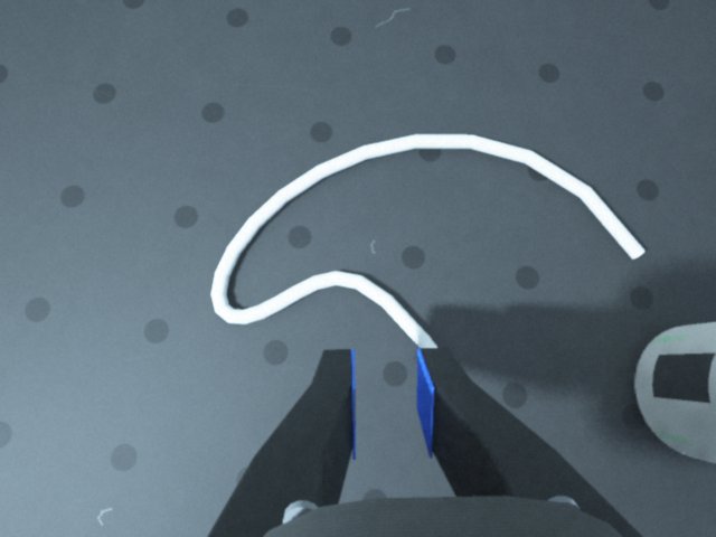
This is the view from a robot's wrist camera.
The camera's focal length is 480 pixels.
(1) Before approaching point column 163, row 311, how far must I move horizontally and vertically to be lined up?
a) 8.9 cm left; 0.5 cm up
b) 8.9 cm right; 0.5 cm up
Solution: a
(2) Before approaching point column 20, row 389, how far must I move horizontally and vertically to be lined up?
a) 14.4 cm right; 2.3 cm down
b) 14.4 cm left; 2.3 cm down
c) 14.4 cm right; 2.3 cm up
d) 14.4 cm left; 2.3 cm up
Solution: b
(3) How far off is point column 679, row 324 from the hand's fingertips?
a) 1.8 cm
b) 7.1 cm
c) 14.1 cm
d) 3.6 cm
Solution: c
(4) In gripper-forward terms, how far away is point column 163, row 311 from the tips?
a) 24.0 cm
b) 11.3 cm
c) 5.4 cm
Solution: c
